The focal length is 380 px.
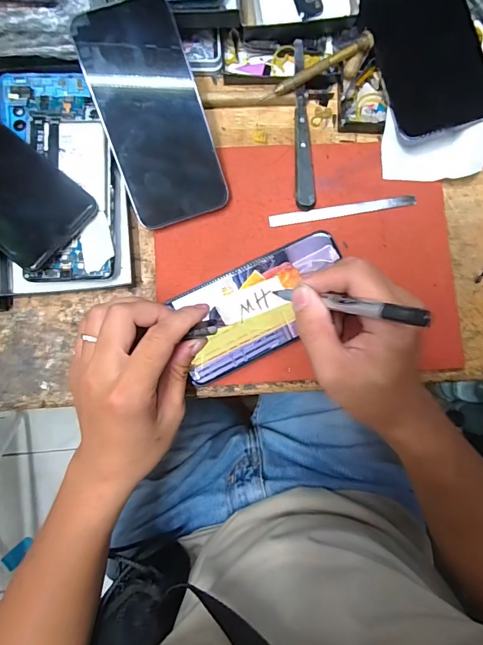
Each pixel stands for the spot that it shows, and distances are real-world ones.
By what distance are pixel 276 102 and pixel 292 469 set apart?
1.264 ft

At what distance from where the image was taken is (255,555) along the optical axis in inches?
13.49

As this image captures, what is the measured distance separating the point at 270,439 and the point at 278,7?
45.1 cm

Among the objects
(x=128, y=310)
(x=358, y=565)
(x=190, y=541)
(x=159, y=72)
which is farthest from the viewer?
(x=190, y=541)

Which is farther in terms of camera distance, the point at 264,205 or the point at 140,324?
the point at 264,205

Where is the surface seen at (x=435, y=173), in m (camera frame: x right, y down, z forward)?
(0.168, -0.129, 0.329)

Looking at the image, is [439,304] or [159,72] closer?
[159,72]

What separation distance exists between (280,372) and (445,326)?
0.148 meters

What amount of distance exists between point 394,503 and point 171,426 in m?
0.307

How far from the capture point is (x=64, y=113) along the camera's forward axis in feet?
1.024

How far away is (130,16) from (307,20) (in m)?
0.153

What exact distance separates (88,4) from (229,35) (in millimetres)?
118

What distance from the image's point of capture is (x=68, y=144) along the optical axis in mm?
311

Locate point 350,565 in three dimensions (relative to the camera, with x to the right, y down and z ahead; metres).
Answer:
(0.092, 0.204, 0.319)

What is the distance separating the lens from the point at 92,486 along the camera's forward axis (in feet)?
0.898

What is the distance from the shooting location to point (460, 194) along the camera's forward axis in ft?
1.121

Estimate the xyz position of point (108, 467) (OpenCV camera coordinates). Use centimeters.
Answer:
(-9.3, 10.2, 26.7)

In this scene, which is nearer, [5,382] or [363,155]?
[5,382]

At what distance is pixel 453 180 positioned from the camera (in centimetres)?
34.0

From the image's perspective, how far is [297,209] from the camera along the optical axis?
324mm

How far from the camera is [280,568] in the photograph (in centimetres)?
32.7

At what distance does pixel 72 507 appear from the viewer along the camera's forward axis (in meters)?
0.278

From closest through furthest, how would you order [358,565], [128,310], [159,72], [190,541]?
1. [128,310]
2. [159,72]
3. [358,565]
4. [190,541]
